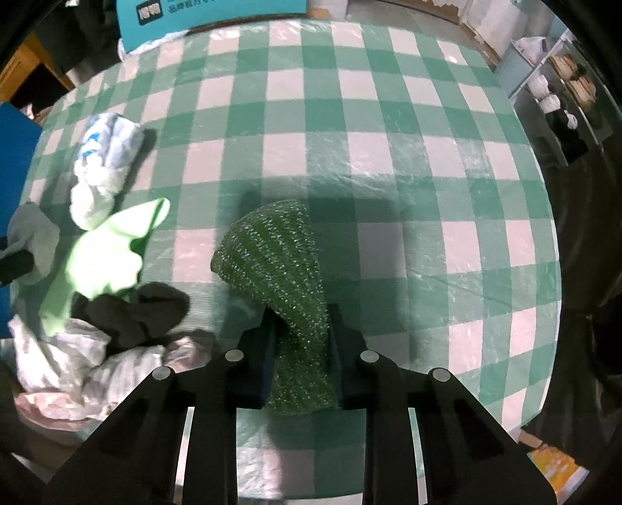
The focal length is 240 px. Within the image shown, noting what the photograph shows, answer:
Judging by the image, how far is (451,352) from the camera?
4.97 inches

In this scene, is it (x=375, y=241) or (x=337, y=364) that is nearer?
(x=337, y=364)

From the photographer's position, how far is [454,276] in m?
0.14

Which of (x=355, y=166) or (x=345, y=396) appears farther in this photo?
(x=355, y=166)

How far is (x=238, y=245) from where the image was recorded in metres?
0.10

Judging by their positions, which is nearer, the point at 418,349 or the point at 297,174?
the point at 418,349

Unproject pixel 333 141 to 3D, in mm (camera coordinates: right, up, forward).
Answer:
(23, 77, 156)

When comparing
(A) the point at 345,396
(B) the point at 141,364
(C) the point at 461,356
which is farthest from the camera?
(C) the point at 461,356

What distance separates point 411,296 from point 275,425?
0.378ft

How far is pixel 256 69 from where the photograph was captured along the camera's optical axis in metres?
0.16

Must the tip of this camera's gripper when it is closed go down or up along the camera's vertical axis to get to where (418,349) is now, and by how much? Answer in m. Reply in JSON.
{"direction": "down", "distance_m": 0.026}

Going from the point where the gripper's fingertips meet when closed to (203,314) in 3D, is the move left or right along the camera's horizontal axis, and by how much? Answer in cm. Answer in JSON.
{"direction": "left", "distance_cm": 6.2}

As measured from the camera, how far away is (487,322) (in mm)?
126

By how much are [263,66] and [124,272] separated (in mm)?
201

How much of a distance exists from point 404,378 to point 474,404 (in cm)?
2.8

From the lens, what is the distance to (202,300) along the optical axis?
5.51 inches

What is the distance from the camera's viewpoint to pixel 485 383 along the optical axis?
11.6 cm

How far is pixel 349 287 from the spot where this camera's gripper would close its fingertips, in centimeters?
3.3

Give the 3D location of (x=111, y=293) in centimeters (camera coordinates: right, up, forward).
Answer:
(-13.9, -3.1, 13.3)

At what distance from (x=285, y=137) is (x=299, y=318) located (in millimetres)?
125

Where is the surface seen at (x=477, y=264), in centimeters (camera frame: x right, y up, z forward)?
(12.3, -0.9, 13.4)

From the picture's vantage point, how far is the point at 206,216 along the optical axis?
15.1cm

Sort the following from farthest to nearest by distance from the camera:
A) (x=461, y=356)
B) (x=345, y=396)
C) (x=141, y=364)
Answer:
(x=461, y=356), (x=141, y=364), (x=345, y=396)

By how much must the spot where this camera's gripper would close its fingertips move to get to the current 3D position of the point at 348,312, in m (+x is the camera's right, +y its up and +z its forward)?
(0.027, 0.000, 0.008)

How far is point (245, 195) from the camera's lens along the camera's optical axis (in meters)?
0.15

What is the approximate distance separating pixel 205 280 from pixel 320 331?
83 millimetres

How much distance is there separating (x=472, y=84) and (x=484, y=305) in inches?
8.32
